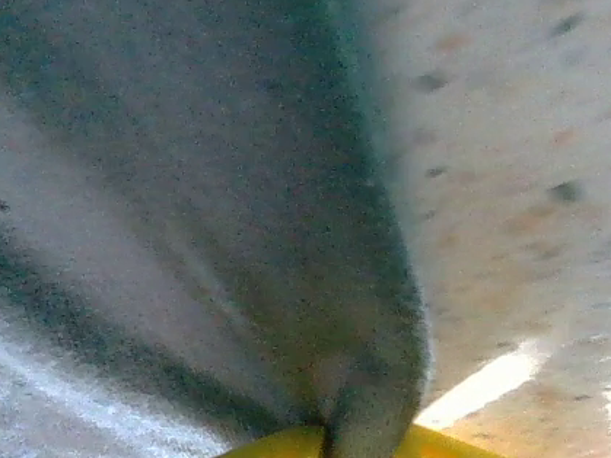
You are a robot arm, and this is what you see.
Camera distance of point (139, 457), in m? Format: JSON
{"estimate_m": 0.099}
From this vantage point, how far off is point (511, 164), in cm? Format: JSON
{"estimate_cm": 5.4}
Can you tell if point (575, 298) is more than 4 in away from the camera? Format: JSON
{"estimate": false}
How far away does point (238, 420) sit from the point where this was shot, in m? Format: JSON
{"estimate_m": 0.087}
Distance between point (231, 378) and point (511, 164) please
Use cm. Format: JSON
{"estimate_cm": 5.0}
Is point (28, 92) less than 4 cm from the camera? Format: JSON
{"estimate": false}
